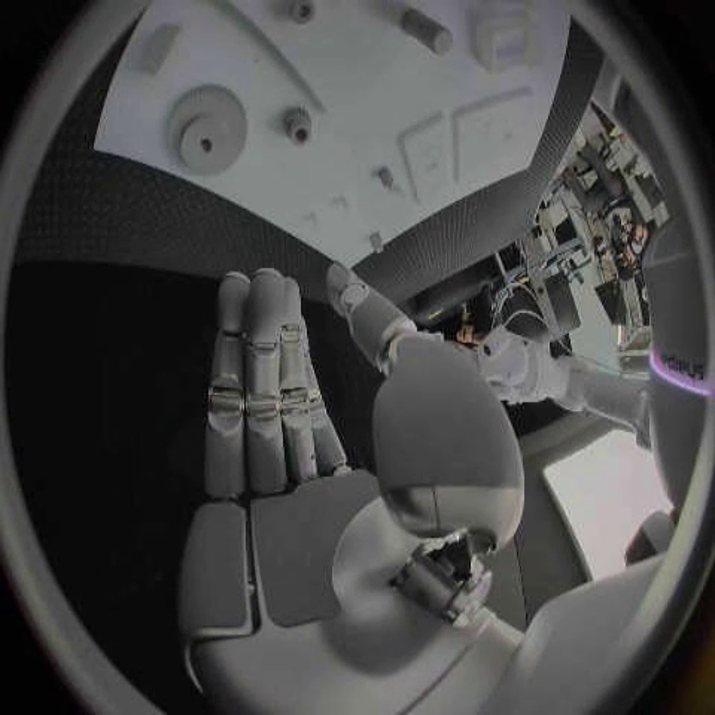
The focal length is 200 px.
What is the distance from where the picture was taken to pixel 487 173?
221 mm

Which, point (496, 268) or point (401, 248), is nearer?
point (401, 248)

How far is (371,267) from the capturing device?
0.430 m

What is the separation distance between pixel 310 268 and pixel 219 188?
214 millimetres

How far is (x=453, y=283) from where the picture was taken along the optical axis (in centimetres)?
139.3

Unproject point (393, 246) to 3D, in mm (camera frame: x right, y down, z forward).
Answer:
(85, -178, 376)

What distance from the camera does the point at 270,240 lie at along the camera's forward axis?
0.238m

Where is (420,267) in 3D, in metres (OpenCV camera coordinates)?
(0.196, -0.204, 0.529)

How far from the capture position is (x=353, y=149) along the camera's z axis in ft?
0.524

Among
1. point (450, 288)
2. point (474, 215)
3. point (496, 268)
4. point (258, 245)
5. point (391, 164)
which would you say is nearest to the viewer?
point (391, 164)

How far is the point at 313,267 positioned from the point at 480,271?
4.681 ft

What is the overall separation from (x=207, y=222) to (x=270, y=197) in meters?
0.073

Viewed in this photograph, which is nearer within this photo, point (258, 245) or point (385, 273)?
point (258, 245)

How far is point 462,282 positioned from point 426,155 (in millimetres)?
1426

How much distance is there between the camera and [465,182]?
237 mm

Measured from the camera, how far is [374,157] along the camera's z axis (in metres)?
0.174

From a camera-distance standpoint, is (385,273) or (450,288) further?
(450,288)

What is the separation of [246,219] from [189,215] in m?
0.064

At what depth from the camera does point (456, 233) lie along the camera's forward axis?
0.396 metres

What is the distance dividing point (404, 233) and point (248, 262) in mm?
274

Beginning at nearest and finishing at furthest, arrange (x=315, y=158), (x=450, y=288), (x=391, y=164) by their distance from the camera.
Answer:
1. (x=315, y=158)
2. (x=391, y=164)
3. (x=450, y=288)

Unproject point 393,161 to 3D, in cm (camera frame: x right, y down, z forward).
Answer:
(4.8, -17.9, 18.5)

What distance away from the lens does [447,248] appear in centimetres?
45.7
